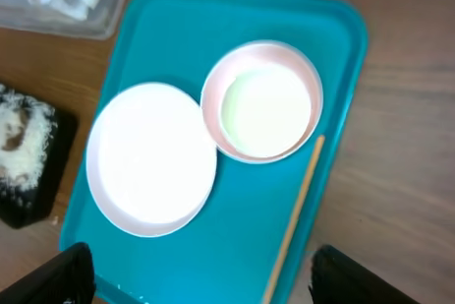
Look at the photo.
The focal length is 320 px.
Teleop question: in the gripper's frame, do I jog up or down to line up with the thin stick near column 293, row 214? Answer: Down
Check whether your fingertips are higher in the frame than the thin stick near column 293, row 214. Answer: No
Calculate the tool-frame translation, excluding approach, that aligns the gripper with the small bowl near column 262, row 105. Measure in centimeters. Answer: Right: 6.6 centimeters / down: 3.8 centimeters
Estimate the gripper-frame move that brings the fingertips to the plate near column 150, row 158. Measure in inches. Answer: Left: 2.7 inches / down: 4.7 inches / forward: 11.6 inches
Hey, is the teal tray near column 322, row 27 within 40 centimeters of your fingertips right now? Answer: Yes
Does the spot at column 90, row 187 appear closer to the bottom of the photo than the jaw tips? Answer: No
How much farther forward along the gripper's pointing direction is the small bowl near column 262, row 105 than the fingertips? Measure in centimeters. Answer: 26.7 centimeters
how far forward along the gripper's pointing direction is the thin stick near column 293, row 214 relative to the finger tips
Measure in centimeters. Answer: 20.6 centimeters
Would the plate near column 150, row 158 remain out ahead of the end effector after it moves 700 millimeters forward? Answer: No
